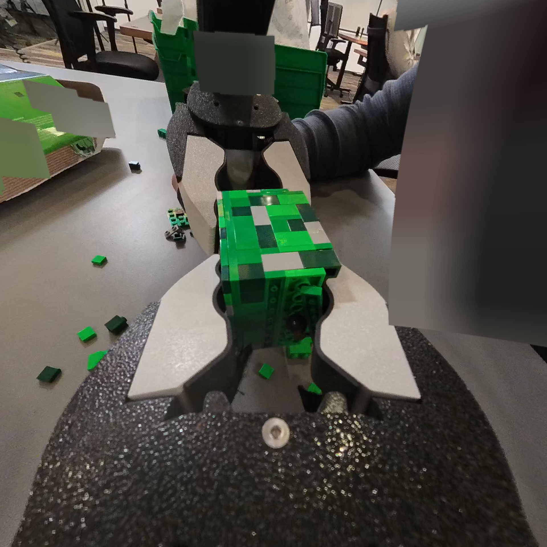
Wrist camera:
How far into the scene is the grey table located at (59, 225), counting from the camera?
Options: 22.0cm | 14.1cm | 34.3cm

22.0cm

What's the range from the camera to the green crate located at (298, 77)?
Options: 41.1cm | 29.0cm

41.1cm

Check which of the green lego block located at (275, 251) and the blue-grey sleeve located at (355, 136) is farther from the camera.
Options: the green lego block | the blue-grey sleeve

the blue-grey sleeve

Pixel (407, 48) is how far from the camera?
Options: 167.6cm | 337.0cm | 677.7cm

167.6cm

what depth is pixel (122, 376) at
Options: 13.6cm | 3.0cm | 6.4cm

6.4cm

